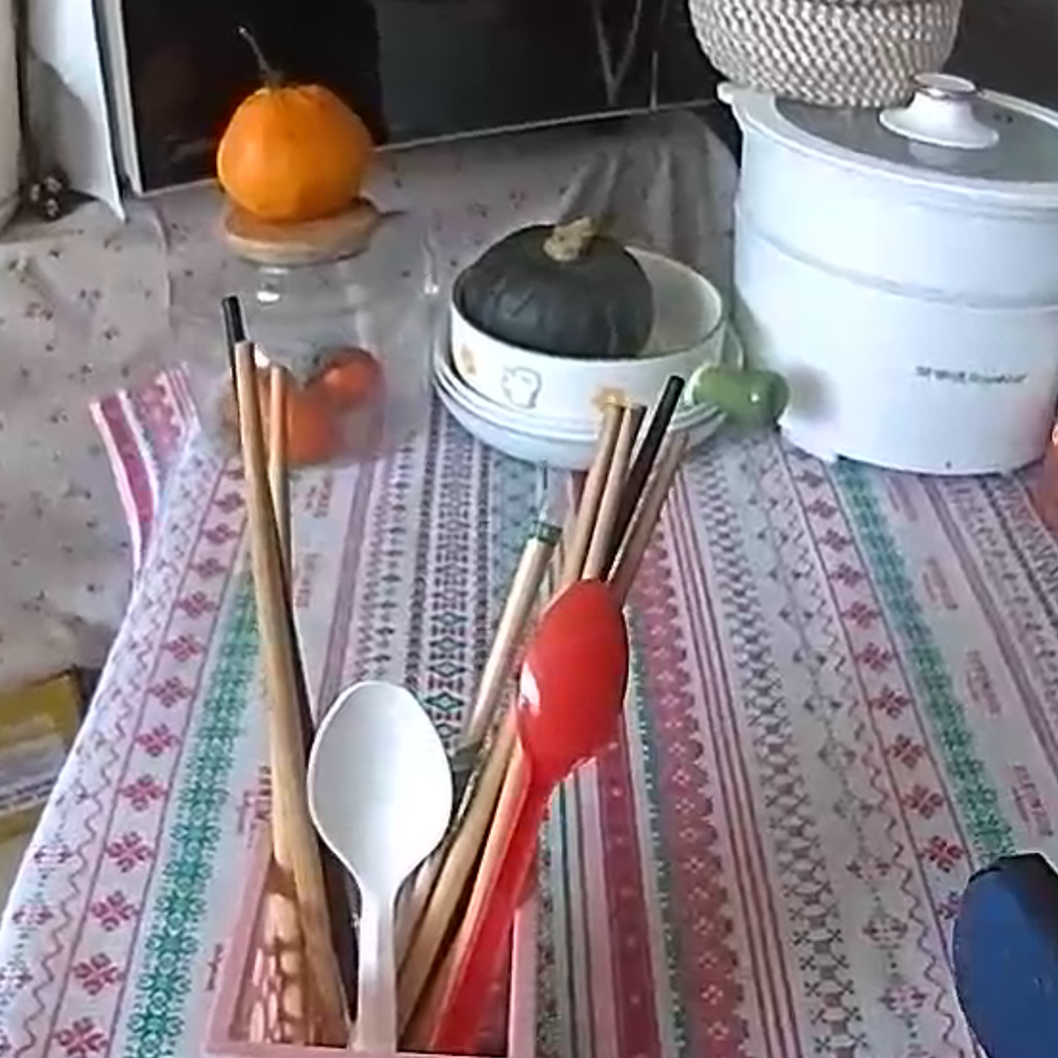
Now determine: the white bowl near [692, 319] or the white spoon, which is farther from the camera? Tell me briefly. Answer: Farther: the white bowl
How long is the dark squash near [564, 292] in actual size? Tell me briefly. Answer: Roughly 105 mm at its longest.
